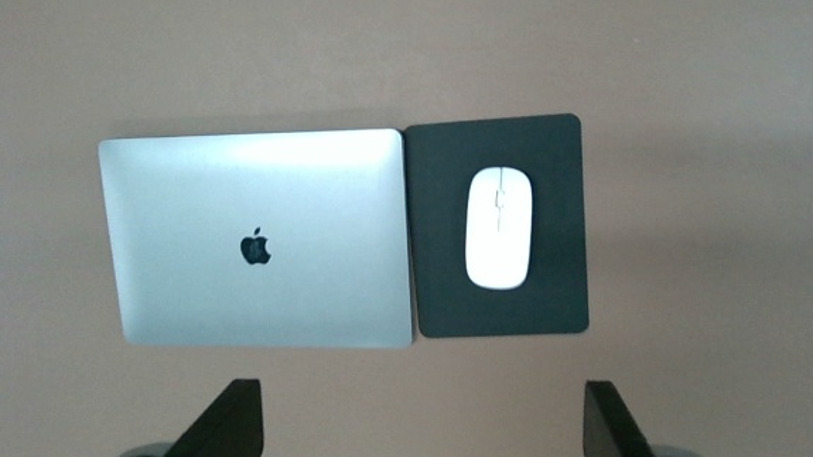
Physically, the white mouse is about 113 mm in length.
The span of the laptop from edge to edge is 210 mm.
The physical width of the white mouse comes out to 57 mm.
